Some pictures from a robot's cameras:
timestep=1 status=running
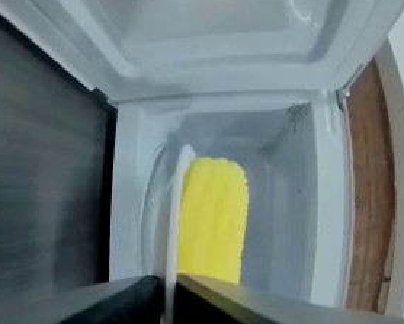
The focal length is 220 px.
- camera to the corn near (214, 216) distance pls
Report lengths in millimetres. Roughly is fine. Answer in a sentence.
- The camera sees the corn near (214, 216) at a depth of 134 millimetres.
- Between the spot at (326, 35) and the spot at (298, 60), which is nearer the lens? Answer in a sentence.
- Of the spot at (326, 35) and the spot at (298, 60), the one nearer the lens is the spot at (326, 35).
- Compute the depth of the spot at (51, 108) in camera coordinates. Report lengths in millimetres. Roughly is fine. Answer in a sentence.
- The distance between the lens and the spot at (51, 108) is 151 millimetres.
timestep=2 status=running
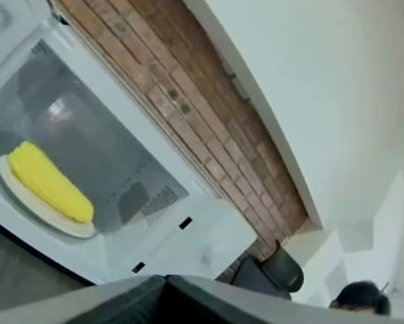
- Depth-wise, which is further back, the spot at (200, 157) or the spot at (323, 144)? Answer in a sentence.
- Of the spot at (200, 157) and the spot at (323, 144), the one with the larger depth is the spot at (323, 144).
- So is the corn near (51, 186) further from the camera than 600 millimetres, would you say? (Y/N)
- N
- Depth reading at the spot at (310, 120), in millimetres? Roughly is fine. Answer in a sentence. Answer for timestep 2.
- From where the picture was taken, the spot at (310, 120) is about 943 millimetres away.
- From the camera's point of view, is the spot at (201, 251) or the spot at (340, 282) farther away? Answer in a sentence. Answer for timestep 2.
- From the camera's viewpoint, the farther of the spot at (340, 282) and the spot at (201, 251) is the spot at (340, 282).
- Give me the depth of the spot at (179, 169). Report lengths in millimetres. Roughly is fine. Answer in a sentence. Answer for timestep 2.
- The spot at (179, 169) has a depth from the camera of 294 millimetres.
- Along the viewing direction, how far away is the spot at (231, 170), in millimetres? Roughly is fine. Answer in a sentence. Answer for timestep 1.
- The distance from the camera to the spot at (231, 170) comes out to 149 millimetres.
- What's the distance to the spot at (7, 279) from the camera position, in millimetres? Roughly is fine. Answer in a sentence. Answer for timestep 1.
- The camera is separated from the spot at (7, 279) by 100 millimetres.
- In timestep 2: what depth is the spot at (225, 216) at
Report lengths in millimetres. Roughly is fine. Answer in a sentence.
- Looking through the camera, the spot at (225, 216) is about 320 millimetres away.
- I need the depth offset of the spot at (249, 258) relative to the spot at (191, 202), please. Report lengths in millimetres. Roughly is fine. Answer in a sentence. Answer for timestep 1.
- The depth gap between the spot at (191, 202) and the farther spot at (249, 258) is 296 millimetres.
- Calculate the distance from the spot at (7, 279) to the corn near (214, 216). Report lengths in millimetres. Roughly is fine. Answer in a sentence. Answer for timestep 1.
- The vector from the spot at (7, 279) to the corn near (214, 216) has a length of 147 millimetres.
